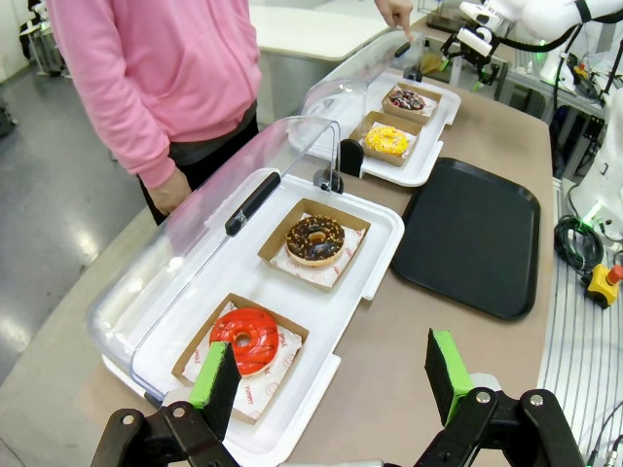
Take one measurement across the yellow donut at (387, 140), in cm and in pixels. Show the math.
Real span ≈ 8.9 cm
Edge pixels: (367, 134), (408, 145)
Span in pixels = √((408 − 367)² + (145 − 134)²) = 42 px
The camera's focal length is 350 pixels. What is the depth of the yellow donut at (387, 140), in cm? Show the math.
Depth = focal length × real span ÷ span in pixels = 350 × 8.9 ÷ 42 = 74.2 cm
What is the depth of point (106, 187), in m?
1.90
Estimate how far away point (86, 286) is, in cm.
145.0
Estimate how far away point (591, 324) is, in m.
0.61
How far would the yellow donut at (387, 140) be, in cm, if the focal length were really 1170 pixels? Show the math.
Depth = focal length × real span ÷ span in pixels = 1170 × 8.9 ÷ 42 = 247.9 cm
